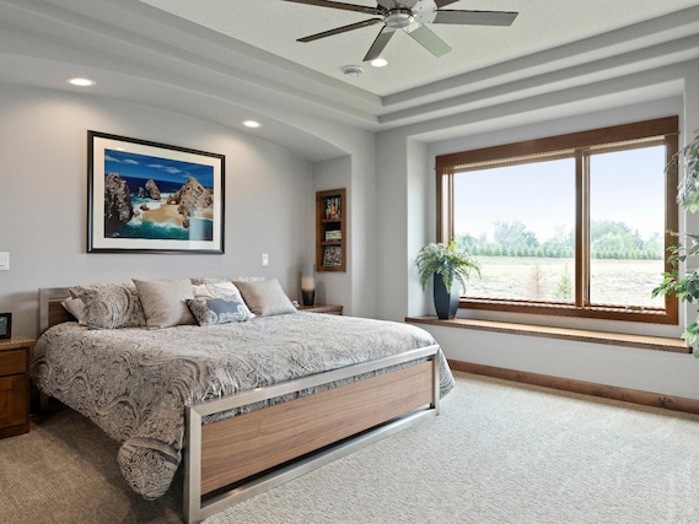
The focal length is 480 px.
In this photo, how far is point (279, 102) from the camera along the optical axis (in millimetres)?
4529

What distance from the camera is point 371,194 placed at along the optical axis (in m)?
5.71

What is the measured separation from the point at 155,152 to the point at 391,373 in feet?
9.37

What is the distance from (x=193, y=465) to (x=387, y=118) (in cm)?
417

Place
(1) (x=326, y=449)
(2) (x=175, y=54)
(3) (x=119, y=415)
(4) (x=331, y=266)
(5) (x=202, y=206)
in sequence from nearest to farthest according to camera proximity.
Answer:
1. (3) (x=119, y=415)
2. (1) (x=326, y=449)
3. (2) (x=175, y=54)
4. (5) (x=202, y=206)
5. (4) (x=331, y=266)

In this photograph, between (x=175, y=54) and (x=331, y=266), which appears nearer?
(x=175, y=54)

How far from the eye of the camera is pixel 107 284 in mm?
3789

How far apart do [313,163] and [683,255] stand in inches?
154

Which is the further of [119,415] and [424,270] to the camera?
[424,270]

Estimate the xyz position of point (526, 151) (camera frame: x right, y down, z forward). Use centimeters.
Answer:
(181, -113, 498)

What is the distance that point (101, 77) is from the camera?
3.54 meters

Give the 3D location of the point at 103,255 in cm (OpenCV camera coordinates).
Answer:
(-206, -5, 403)

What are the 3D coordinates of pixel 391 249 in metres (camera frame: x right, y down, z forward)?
(0.48, -0.14, 5.60)

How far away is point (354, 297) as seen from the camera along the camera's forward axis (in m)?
5.48

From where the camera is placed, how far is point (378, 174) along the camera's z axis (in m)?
5.73

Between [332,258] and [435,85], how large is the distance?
221 centimetres

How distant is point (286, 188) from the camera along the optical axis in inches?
219

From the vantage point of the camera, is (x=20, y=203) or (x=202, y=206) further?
(x=202, y=206)

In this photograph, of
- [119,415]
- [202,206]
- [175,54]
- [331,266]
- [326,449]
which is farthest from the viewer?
[331,266]

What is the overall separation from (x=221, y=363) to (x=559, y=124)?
404 cm

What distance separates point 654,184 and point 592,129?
736 millimetres

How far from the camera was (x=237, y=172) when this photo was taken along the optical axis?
5020 mm

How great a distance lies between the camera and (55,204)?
3.77m
